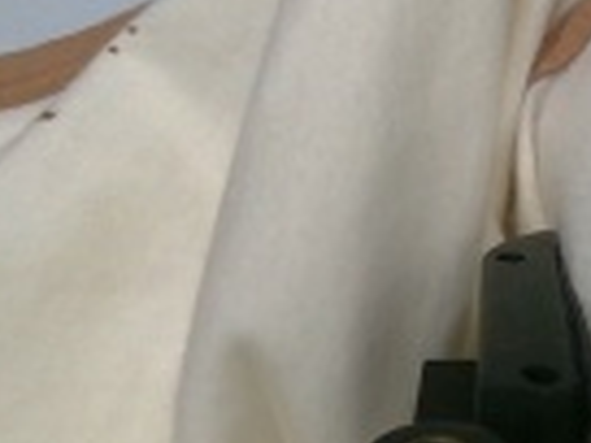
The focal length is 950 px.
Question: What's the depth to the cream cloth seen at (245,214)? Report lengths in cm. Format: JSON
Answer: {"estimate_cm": 10.2}

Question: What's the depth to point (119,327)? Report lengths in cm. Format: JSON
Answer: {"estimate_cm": 12.4}

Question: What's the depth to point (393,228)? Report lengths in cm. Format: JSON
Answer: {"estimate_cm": 10.1}

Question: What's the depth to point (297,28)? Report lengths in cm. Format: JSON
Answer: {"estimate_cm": 10.6}

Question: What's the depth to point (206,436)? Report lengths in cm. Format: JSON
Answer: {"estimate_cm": 10.1}

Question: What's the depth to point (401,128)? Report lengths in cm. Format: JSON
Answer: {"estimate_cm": 10.2}

